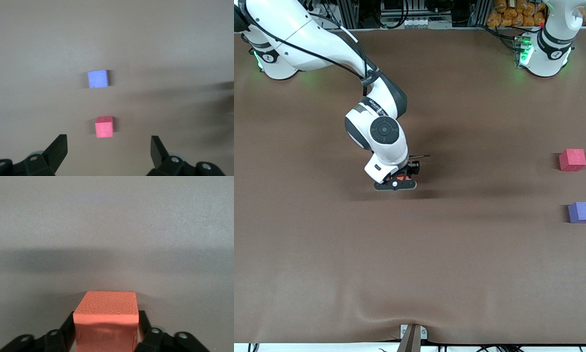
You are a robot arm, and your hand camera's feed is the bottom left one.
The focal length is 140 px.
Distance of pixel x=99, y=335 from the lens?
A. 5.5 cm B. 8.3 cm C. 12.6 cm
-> C
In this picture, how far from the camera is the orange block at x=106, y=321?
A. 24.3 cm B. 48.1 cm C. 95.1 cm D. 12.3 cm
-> D
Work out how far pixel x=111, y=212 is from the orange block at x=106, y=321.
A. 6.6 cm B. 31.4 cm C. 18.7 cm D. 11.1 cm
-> D
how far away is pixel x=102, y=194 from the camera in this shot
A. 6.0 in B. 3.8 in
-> A
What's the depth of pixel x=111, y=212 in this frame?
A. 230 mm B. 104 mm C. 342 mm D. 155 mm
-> D
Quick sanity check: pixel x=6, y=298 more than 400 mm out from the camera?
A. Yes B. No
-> B
